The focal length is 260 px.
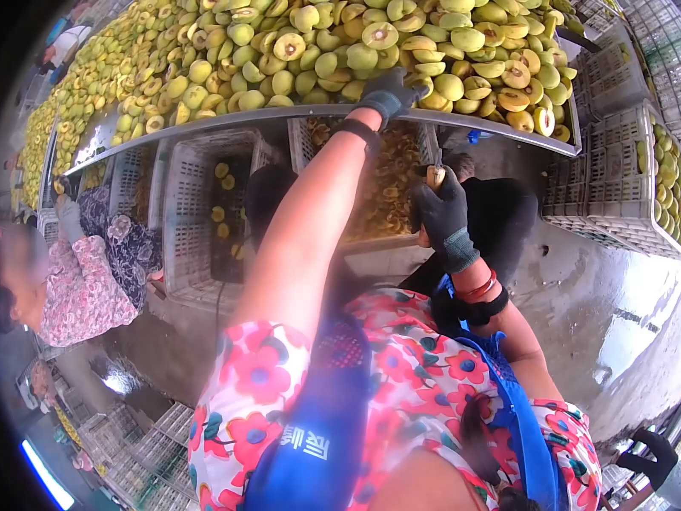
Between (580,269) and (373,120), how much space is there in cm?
105.6

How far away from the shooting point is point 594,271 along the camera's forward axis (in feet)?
2.331

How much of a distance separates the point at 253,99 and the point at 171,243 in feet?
1.965

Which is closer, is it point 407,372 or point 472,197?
point 407,372

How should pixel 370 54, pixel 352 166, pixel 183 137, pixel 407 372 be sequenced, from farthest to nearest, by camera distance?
pixel 183 137
pixel 370 54
pixel 352 166
pixel 407 372

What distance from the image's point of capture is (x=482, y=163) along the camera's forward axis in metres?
0.774

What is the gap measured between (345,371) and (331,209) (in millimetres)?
178

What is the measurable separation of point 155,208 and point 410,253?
3.201ft

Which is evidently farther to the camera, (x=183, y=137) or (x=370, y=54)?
(x=183, y=137)

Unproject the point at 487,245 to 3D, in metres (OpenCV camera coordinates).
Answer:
(0.272, -0.019, 0.432)

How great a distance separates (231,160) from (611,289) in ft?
5.671

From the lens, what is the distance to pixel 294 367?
20.2 cm

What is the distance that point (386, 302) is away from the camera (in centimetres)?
40.1

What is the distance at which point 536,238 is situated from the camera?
76.7 centimetres

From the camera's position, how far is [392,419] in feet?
0.634

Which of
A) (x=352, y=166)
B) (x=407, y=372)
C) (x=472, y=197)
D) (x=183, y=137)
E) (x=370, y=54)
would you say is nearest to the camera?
(x=407, y=372)

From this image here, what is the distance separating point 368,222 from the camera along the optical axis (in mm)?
766

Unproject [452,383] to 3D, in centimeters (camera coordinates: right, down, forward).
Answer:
(11.6, 13.9, 23.8)

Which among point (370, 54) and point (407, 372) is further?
point (370, 54)

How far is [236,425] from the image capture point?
0.149 meters

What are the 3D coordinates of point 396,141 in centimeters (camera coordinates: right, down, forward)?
(16.0, -34.6, 72.4)

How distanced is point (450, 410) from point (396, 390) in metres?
0.058

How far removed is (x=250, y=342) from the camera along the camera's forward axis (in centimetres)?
19.6
